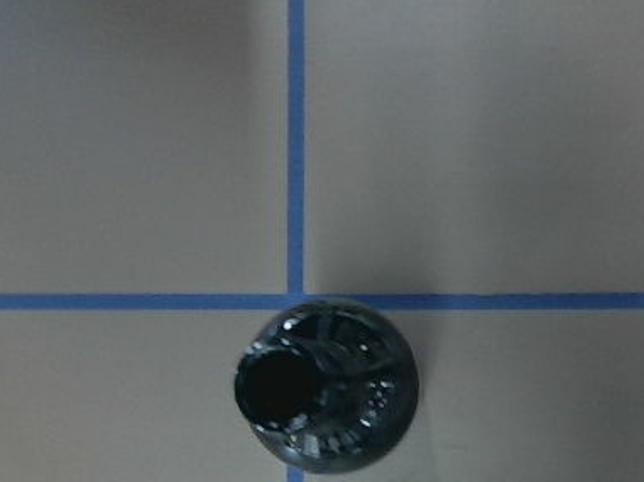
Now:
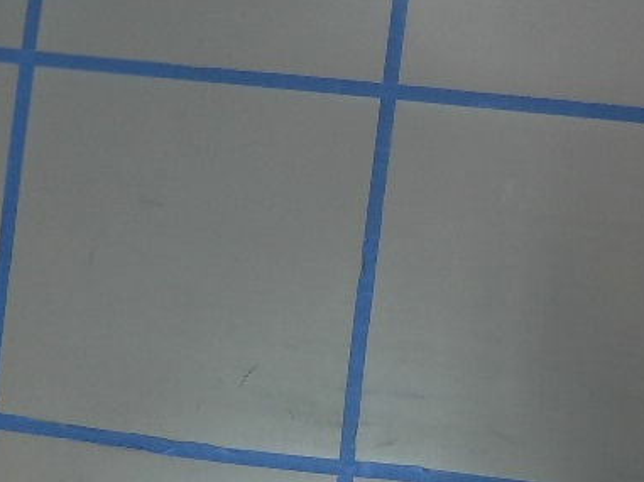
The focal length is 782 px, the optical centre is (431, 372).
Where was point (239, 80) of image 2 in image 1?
[534, 305]
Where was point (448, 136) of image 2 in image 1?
out of view
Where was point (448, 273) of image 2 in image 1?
out of view
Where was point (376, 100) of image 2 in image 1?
out of view
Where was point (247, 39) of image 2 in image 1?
[538, 261]
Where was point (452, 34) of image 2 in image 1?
out of view
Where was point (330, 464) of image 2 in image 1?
out of view
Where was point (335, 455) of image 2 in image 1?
out of view
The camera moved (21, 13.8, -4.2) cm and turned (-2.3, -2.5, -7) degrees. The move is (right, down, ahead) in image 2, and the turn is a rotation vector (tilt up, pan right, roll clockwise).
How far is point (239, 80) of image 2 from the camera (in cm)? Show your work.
Match in image 1: (534, 305)
Lens distortion: small
Without the rotation = (534, 305) rotated by (2.3, 2.5, 7) degrees = (579, 288)
Disparity in x = 579 - 239 = 340 px
Pixels from centre = 579 - 431 = 148 px
Depth = (focal length * move right - pixels from centre * move ahead) / disparity = (782 * 21 - 148 * (-4.2)) / 340 = (16422 - (-621.6)) / 340 = 17043.6 / 340 = 50.1 cm
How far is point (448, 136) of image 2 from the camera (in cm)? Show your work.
Match in image 1: out of view, so can't triangulate
Depth by eye ≈ 49.1 cm
